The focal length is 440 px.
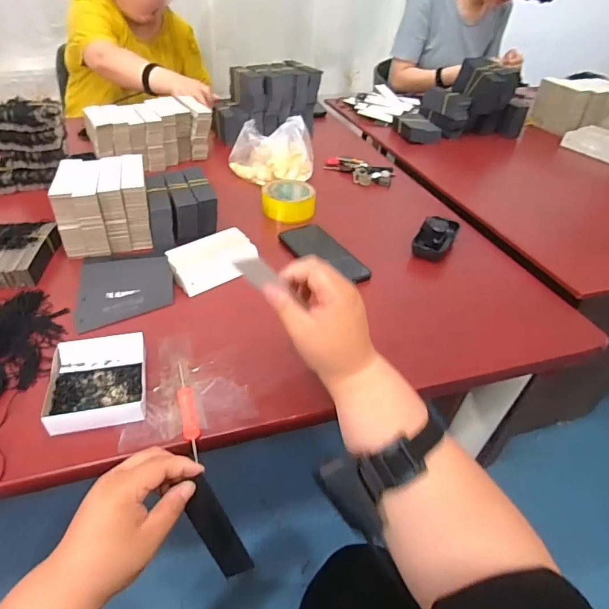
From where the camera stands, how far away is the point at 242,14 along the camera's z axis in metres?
1.674

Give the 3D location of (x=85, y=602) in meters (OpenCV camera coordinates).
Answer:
(-0.158, 0.212, 0.305)

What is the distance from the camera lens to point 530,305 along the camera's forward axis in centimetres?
71.1

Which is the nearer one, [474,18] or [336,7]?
[474,18]

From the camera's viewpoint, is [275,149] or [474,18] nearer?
[275,149]

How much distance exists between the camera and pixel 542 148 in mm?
1146

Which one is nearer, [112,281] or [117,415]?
[117,415]

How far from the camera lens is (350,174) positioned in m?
0.941

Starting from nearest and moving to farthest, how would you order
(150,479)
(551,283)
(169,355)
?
(150,479) < (169,355) < (551,283)

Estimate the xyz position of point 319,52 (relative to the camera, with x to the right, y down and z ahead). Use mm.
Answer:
(61, -1104, 1881)

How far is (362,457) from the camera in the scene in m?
0.397

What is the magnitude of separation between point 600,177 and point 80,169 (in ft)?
3.607

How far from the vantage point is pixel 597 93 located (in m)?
1.079

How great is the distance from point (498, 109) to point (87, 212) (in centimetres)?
94.2

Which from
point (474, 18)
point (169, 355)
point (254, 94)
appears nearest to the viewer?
point (169, 355)

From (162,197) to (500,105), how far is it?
821 mm

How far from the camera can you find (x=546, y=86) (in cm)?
117.9

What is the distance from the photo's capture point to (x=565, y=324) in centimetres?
65.4

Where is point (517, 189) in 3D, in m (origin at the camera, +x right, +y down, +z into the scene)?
(0.588, -0.325, 1.264)

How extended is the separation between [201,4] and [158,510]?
6.046 feet

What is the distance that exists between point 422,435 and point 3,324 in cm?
49.8

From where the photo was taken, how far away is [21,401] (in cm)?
44.7

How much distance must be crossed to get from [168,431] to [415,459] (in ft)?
0.780
